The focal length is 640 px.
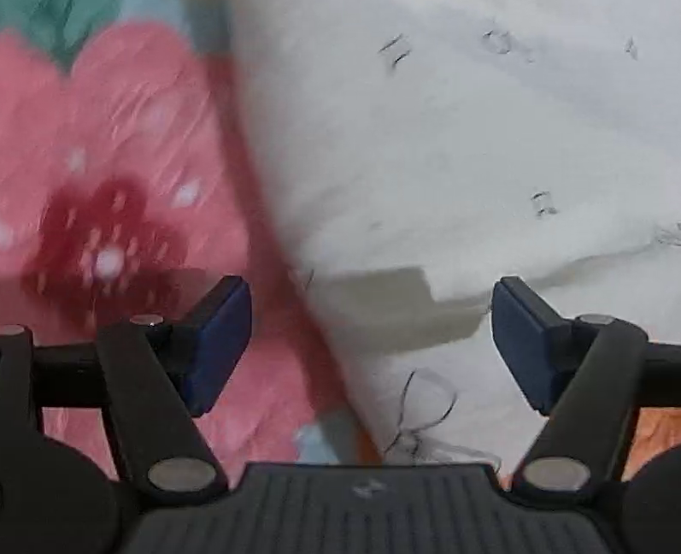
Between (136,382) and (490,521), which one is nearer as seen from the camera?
(490,521)

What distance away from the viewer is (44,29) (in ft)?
0.585

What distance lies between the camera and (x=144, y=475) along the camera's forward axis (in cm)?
6.7

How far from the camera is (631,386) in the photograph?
0.269 feet

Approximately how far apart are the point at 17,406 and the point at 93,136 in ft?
0.392

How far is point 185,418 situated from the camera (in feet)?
0.256

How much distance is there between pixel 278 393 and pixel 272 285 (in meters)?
0.031

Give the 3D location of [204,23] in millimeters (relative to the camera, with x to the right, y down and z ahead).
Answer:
(-48, -87, 207)

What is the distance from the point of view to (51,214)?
0.533 feet

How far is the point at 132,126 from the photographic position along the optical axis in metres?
0.182

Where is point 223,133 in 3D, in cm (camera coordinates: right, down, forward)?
(-3.7, -4.4, 19.4)

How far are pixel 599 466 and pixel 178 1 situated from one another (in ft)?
0.664

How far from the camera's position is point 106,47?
0.187 metres

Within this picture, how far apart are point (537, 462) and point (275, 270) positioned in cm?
12.7

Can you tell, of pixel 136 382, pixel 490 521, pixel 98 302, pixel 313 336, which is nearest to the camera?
pixel 490 521

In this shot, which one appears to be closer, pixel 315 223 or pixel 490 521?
pixel 490 521

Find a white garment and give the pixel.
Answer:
(494, 93)

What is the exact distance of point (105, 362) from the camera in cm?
9.1
